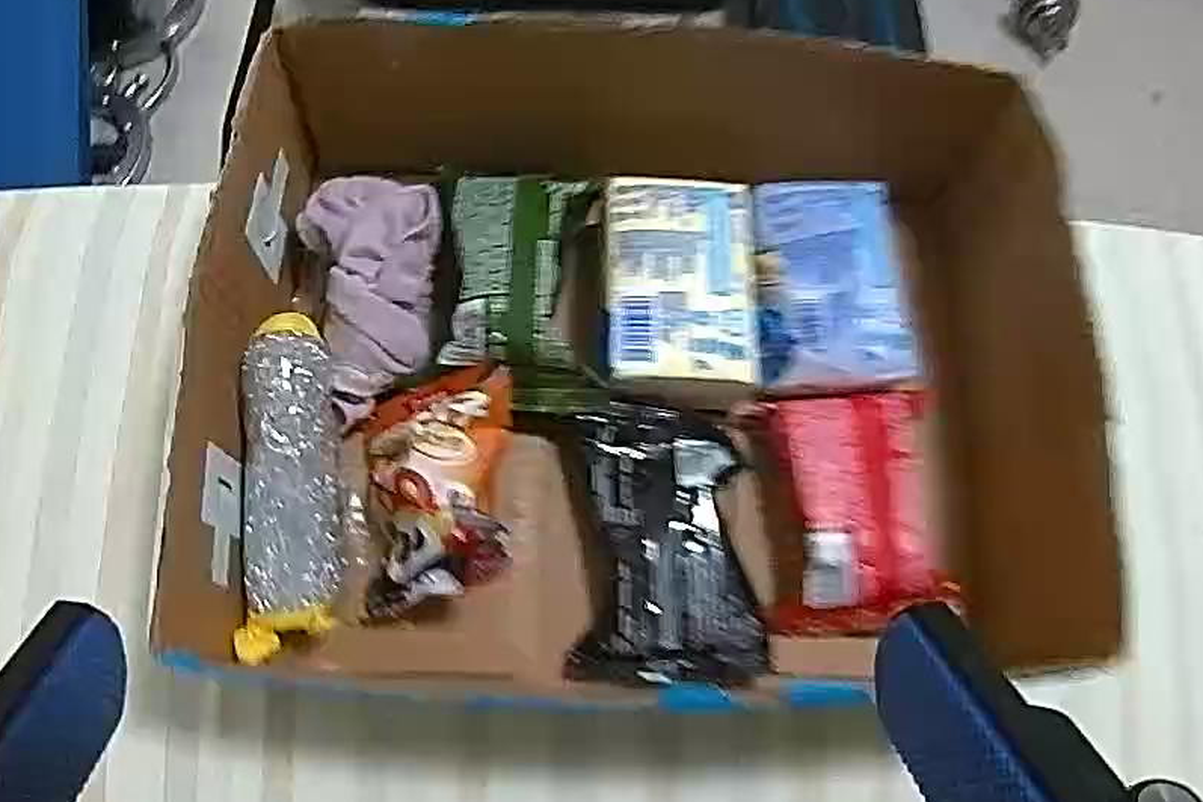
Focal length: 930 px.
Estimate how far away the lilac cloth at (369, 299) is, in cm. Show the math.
Real size ≈ 9.7 cm
Edge pixels: (369, 175), (369, 396)
Size in pixels = 396 - 175 = 221 px
Distance from the camera = focal length * real size / size in pixels = 930 * 9.7 / 221 = 40.8 cm
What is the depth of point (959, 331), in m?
0.409
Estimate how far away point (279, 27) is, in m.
0.362
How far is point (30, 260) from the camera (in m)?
0.448
